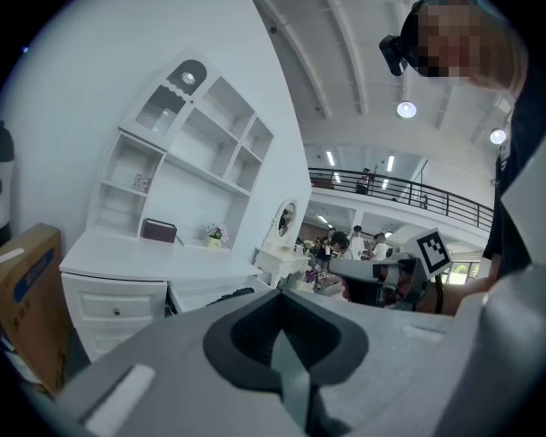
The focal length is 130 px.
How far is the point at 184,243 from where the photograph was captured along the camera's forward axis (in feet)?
2.658

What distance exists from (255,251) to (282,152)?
1352 mm

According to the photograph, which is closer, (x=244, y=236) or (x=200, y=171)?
(x=200, y=171)

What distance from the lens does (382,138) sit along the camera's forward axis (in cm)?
369.3

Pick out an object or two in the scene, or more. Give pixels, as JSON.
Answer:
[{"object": "umbrella", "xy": [230, 296]}]

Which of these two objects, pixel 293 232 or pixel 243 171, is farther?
pixel 293 232

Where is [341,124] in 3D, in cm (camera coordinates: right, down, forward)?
(266.6, -371.7, 434.6)

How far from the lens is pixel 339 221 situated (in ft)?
17.378

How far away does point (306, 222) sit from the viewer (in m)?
5.883

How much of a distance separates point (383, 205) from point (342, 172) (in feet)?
6.061

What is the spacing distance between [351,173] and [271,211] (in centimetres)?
385.0

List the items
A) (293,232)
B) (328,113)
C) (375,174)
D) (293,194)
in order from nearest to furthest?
1. (293,194)
2. (293,232)
3. (375,174)
4. (328,113)

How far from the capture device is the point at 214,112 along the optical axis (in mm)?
891

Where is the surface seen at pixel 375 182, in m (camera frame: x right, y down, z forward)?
(3.600, -1.286, 3.976)

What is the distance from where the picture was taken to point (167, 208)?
83.4cm

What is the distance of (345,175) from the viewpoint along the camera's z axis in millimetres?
4460

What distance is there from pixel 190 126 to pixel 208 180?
443 millimetres

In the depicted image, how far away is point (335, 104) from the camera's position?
397.8cm
